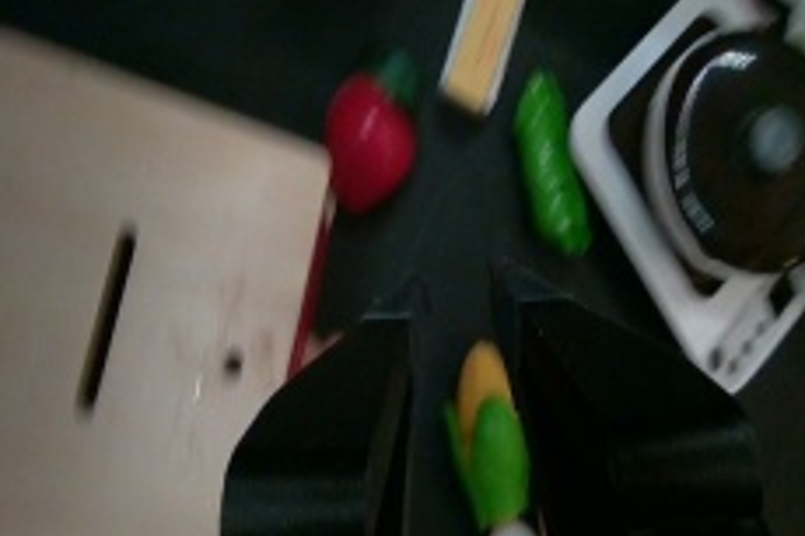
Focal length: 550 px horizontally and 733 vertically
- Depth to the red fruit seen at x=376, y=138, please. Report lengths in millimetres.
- ~296 millimetres
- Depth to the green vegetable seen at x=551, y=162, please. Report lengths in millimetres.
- ~334 millimetres
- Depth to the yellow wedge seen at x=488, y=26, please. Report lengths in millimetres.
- ~334 millimetres
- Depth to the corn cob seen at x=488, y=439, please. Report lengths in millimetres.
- ~294 millimetres
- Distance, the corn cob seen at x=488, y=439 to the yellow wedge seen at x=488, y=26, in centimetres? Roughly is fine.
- ~18 centimetres
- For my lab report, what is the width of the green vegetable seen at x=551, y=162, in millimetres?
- ~27 millimetres
